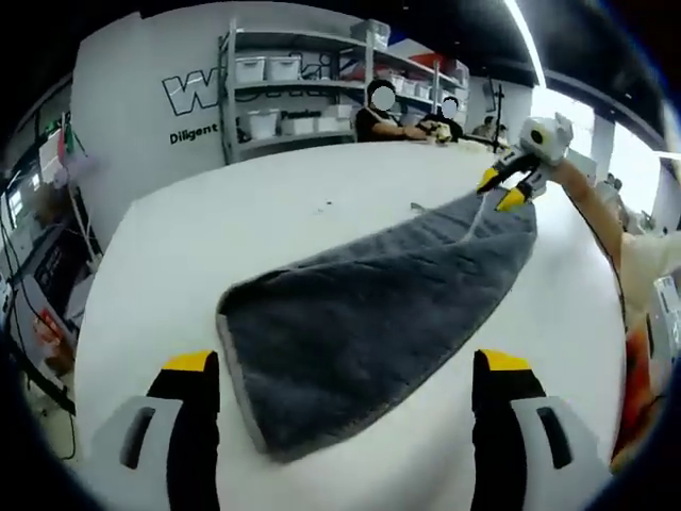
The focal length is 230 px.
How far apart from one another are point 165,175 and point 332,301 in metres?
2.52

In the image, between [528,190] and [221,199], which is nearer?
[528,190]

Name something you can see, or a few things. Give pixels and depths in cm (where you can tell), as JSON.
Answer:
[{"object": "sleeve", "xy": [638, 256]}, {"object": "white table", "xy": [213, 235], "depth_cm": 31.8}, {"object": "grey towel", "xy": [362, 309], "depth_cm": 18.7}]

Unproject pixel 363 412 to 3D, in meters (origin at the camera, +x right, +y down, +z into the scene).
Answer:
(0.012, 0.100, 0.118)

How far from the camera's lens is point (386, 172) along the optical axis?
587 mm

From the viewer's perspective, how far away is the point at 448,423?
117 millimetres

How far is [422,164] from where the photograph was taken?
2.334 ft

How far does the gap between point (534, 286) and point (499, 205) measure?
0.407 feet

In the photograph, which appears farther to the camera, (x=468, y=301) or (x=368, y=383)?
(x=468, y=301)

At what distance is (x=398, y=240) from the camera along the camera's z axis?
0.955 ft

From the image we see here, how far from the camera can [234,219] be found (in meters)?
0.36

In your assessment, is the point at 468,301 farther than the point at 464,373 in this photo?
Yes

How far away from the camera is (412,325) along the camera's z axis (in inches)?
6.82

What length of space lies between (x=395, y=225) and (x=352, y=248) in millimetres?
97

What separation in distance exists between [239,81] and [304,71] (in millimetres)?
1176

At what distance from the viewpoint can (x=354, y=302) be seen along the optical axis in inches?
7.58

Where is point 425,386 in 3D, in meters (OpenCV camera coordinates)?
(0.062, 0.101, 0.145)

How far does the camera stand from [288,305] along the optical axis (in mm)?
189
